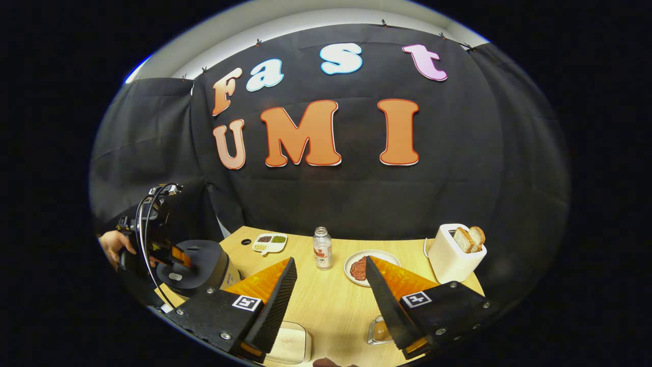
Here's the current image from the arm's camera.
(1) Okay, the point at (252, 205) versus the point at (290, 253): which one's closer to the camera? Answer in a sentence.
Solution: The point at (290, 253) sits closer.
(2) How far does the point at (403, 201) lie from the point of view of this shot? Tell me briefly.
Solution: About 616 mm from the camera.
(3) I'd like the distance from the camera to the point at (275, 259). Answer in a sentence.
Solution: That's 575 mm.
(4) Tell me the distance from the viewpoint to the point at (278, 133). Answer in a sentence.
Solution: The depth is 644 mm.
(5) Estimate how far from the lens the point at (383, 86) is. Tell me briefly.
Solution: About 495 mm from the camera.
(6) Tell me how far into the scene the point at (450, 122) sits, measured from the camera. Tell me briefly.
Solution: Roughly 475 mm from the viewpoint.
